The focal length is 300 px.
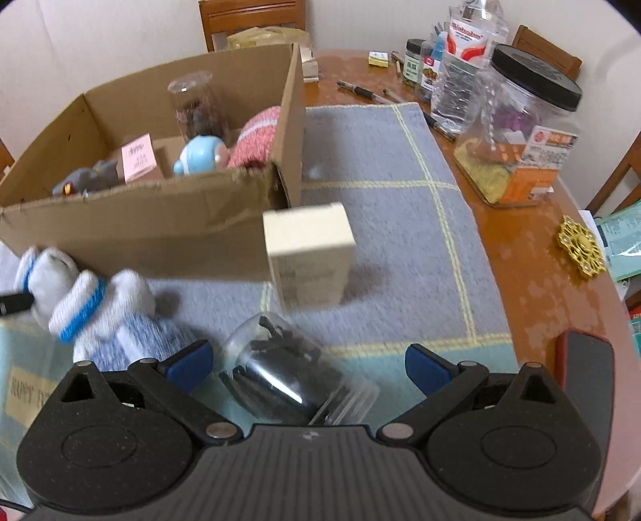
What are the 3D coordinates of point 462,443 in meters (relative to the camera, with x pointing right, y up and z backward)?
(0.031, -0.034, -0.048)

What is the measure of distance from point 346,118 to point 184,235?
26.7 centimetres

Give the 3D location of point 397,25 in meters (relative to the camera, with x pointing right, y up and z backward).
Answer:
(0.332, 0.964, -0.818)

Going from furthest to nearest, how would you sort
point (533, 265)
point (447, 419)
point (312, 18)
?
1. point (312, 18)
2. point (533, 265)
3. point (447, 419)

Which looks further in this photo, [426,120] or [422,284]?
[426,120]

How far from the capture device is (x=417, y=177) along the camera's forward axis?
0.269m

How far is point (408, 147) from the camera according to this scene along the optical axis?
0.971 ft

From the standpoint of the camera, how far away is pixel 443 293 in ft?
0.671

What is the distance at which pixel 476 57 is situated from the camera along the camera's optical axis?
223 mm

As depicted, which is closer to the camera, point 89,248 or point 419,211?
point 89,248

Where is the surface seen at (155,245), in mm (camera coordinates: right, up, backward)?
(-97, 18, -167)

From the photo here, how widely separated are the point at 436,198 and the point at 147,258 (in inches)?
9.67

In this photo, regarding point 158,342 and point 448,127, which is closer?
point 158,342

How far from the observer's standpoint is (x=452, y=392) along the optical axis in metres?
0.071

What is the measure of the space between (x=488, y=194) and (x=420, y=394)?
206mm

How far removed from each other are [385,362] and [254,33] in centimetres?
50.0

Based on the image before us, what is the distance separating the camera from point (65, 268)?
0.495ft

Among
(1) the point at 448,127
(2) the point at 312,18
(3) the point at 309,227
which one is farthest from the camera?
(2) the point at 312,18

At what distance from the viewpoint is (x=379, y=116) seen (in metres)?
0.332

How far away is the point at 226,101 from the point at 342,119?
14.1 cm

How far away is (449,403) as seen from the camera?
6.5 centimetres

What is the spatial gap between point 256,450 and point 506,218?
0.972 feet

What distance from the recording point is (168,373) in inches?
3.52
